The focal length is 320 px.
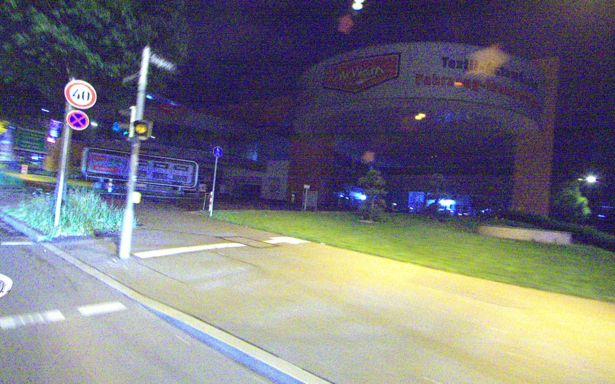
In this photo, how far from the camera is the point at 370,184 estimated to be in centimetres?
1514

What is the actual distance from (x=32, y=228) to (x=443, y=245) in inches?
432

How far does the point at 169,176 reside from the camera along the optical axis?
25547mm

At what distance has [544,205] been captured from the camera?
33.6m

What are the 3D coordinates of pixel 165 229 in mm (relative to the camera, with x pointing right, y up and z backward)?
(-4119, -808, -9080)

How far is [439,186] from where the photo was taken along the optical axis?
16.8m

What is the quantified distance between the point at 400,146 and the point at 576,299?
1717 inches

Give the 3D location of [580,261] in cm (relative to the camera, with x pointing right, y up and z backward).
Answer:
(751, -162, -874)

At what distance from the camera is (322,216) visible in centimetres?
1540

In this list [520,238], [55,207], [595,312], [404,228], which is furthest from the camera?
[404,228]

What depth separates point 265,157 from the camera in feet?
182

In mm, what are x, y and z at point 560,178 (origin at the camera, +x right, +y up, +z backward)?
(33048, 2817, -41565)

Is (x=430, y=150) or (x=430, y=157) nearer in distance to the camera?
(x=430, y=150)

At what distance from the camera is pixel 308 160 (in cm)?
5077

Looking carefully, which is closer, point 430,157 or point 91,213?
point 91,213

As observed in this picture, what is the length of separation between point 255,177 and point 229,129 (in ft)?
41.6

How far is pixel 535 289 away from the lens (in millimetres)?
6757

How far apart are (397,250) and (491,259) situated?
247 centimetres

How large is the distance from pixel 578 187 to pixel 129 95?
49.8 meters

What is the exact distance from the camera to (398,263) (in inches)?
312

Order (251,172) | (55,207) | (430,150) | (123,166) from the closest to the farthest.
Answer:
(55,207) → (123,166) → (430,150) → (251,172)

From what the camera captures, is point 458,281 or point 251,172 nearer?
point 458,281

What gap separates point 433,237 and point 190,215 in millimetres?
9784
